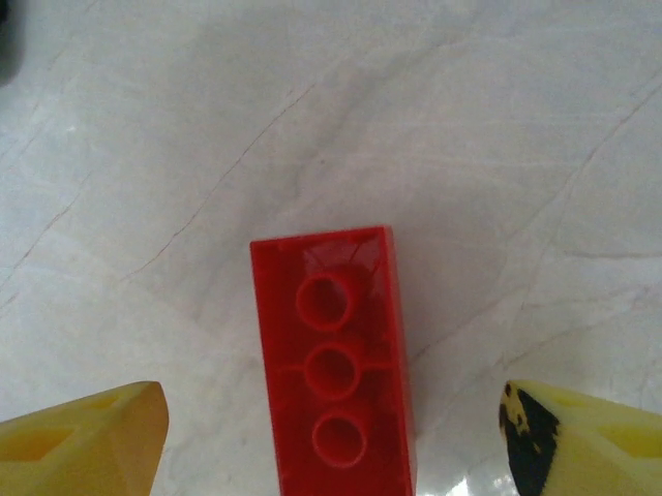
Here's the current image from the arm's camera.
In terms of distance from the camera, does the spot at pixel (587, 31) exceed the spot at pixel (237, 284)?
no
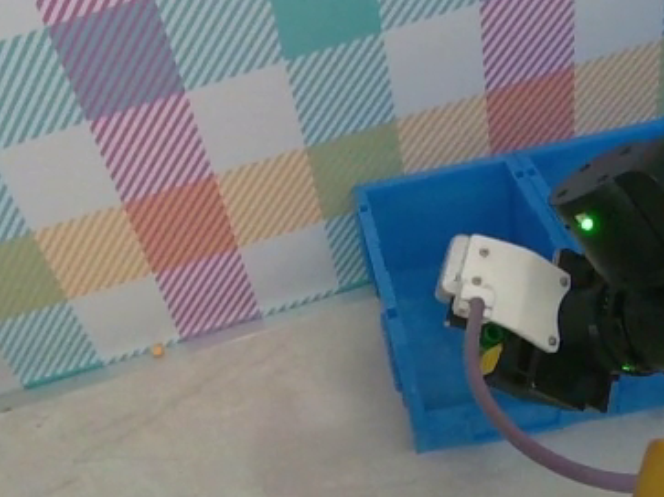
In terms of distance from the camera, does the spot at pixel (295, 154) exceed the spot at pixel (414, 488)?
yes
